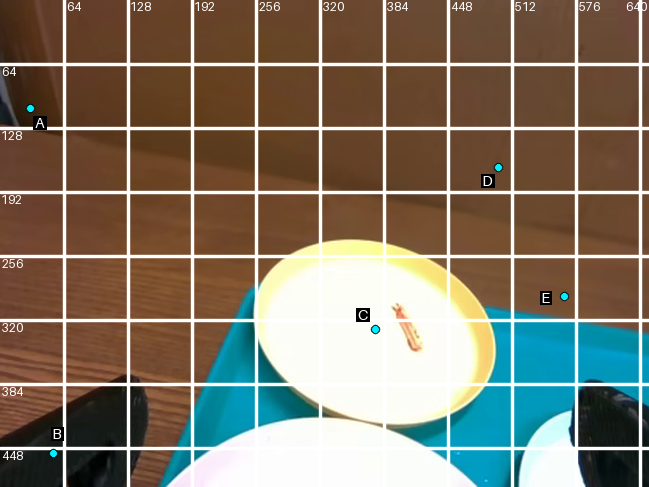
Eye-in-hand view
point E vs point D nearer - point E
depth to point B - 0.07 meters
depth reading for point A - 0.74 meters
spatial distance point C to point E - 0.23 meters
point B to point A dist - 0.83 meters
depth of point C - 0.35 meters
